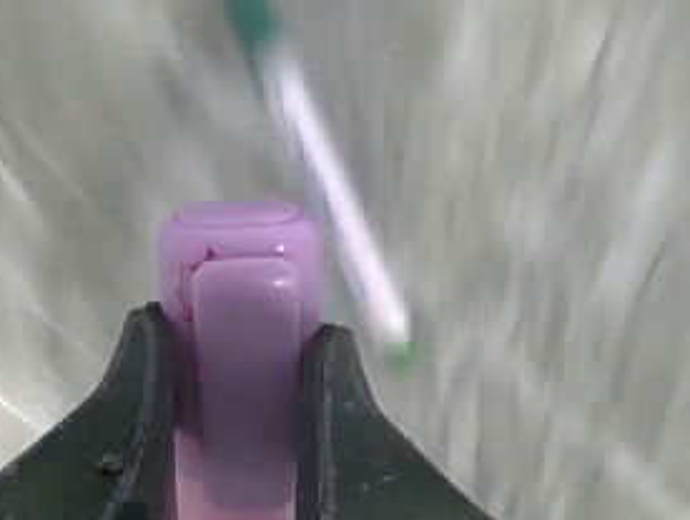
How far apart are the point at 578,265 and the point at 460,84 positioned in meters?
0.066

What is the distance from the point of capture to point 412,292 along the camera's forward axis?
0.291m

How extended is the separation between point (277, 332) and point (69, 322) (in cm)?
14.5

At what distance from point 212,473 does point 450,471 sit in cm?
17.0

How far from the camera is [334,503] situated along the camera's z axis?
0.081 meters

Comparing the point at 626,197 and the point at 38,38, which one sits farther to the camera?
the point at 626,197

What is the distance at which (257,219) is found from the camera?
0.139 meters

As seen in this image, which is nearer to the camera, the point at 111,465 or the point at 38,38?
the point at 111,465

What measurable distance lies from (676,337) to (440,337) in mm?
79

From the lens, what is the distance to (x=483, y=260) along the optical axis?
29.6 cm

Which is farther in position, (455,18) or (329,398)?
(455,18)

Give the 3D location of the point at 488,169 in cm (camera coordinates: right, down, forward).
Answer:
(4.3, -2.7, 29.5)

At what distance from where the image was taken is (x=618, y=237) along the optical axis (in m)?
0.308

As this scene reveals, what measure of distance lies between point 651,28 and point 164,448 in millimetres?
256

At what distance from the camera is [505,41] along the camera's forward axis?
0.968ft

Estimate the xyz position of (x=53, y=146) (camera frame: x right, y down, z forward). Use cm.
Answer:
(-7.9, -3.1, 26.2)

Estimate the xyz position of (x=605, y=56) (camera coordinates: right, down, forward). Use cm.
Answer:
(8.0, -6.3, 30.4)

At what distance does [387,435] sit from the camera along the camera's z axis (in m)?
0.099

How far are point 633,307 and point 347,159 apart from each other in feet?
0.336

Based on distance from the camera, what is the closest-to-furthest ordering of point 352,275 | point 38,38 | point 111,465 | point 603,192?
point 111,465 < point 38,38 < point 352,275 < point 603,192

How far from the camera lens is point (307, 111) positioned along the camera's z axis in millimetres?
279

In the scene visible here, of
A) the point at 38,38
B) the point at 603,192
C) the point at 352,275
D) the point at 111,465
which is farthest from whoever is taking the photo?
the point at 603,192

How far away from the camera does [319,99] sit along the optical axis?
28.1 cm
